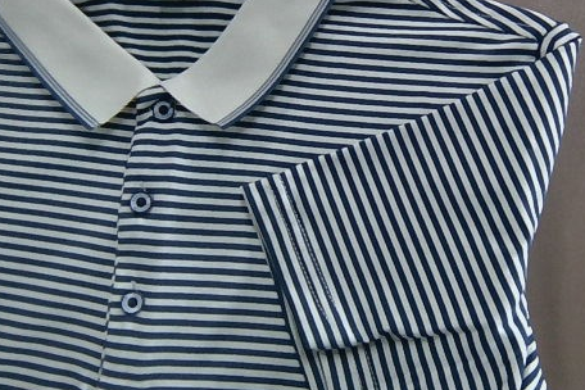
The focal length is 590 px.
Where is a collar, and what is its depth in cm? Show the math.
Location: (93, 76)
Edges: (13, 45), (321, 14)
Size in pixels = sqrt((321 - 13)^2 + (45 - 14)^2) = 310 px
True size: about 16.7 cm
Distance = focal length * true size / size in pixels = 590 * 16.7 / 310 = 31.8 cm
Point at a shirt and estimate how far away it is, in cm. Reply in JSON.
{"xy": [262, 159], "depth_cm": 30.4}
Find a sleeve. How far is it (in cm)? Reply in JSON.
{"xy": [398, 234], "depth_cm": 29.0}
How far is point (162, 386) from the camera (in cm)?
28.4
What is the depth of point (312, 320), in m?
0.278
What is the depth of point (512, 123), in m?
0.290
